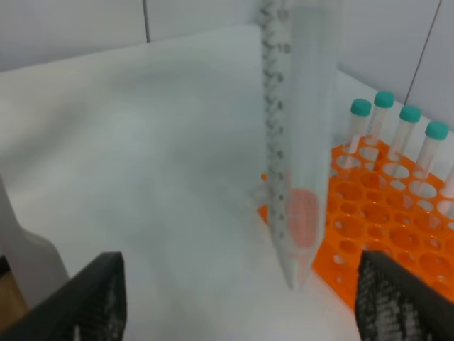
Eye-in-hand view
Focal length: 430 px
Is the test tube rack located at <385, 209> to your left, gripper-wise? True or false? false
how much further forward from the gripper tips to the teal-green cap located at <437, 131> 304 mm
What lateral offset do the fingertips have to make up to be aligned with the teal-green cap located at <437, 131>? right: 212 mm
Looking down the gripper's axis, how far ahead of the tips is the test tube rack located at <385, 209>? 269 mm
